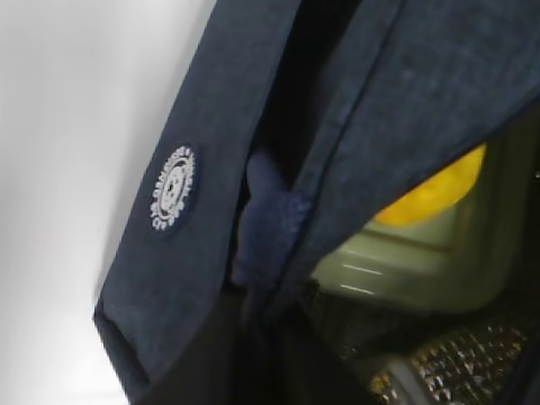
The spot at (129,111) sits 29.7cm from the camera.
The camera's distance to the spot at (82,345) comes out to 28.6cm.
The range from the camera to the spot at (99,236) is 29.1cm.
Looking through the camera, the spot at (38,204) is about 28.6cm away.
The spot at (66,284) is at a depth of 28.6cm.
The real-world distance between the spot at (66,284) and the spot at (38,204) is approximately 4.4cm.
